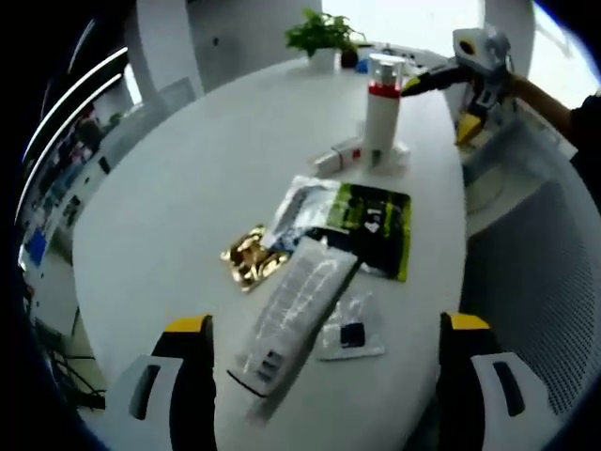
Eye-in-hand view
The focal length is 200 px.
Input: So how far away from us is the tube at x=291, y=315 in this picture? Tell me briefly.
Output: Around 15.1 cm.
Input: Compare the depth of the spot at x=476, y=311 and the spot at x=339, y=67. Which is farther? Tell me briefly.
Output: the spot at x=339, y=67
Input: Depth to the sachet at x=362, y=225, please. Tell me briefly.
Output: Estimated at 21.8 cm.
